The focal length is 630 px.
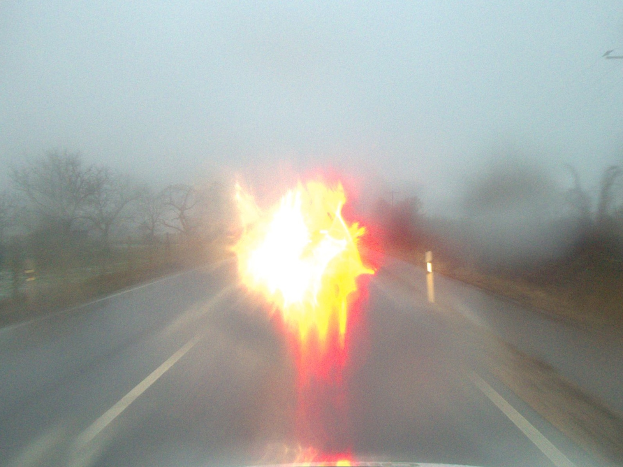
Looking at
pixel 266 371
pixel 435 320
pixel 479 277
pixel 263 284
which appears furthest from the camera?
pixel 479 277

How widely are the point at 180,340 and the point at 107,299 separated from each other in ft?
26.3

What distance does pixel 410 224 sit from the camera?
146ft

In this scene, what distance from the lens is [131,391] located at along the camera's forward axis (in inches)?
237

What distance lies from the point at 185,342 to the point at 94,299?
857cm

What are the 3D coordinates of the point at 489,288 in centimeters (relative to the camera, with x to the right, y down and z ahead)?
(545, 161, 1903)

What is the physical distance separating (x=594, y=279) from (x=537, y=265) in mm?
4227

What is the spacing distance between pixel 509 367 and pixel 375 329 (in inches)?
111

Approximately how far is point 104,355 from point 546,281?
13.0 m

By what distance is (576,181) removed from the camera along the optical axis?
59.4 ft

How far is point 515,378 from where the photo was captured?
6849mm

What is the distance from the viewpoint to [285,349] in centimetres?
799

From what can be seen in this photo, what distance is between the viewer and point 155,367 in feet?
22.0

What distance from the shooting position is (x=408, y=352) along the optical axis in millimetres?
8107

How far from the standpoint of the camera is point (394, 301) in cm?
1388

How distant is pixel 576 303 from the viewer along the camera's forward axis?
14593 millimetres

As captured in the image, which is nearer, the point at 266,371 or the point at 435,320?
the point at 266,371

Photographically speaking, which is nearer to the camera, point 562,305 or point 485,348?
point 485,348

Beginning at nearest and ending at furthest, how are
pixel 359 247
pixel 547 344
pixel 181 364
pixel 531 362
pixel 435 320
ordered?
pixel 181 364
pixel 531 362
pixel 547 344
pixel 435 320
pixel 359 247

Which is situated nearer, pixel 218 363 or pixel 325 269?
pixel 218 363

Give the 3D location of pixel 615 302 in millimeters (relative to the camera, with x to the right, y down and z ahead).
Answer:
(6512, 1402, 13232)

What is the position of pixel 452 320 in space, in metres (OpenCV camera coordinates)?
(2.56, 1.51, 11.35)

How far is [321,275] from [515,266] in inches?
253
